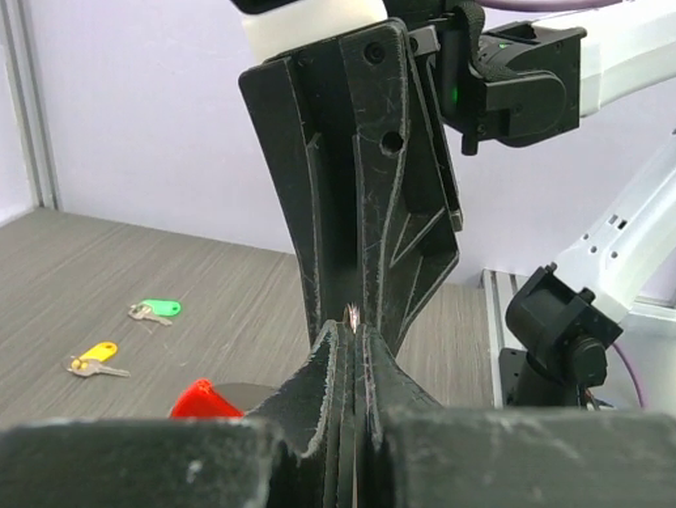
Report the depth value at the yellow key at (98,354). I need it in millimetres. Around 524 mm.
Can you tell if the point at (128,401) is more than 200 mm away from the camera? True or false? true
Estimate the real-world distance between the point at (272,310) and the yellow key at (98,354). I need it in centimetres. Somewhere around 19.4 cm.
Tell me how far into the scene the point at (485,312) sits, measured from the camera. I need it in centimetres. The depth is 66.8 cm.
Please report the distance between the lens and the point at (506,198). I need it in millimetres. Looks like 720 mm.
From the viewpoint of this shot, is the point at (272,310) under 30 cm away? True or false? false
